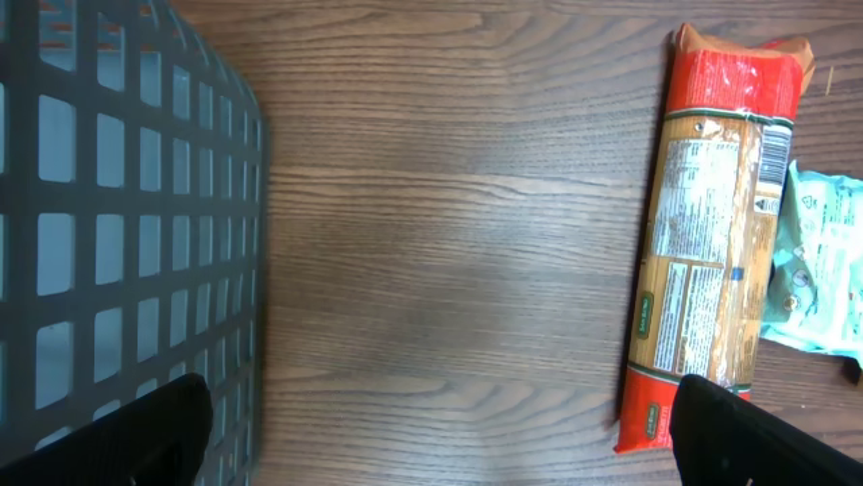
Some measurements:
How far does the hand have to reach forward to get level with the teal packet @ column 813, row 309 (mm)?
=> Around 172 mm forward.
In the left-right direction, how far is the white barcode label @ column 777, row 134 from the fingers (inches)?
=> Looks like 9.0 in right.
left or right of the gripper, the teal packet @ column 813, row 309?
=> Right.
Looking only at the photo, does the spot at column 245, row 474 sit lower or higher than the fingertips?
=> In the photo, the spot at column 245, row 474 appears lower than the fingertips.
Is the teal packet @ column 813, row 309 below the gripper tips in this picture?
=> No.
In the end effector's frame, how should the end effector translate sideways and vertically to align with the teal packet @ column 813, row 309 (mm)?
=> It's 256 mm right and 95 mm down in the gripper's frame.
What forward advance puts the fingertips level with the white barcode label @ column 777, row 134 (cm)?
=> Estimated 22.0 cm.
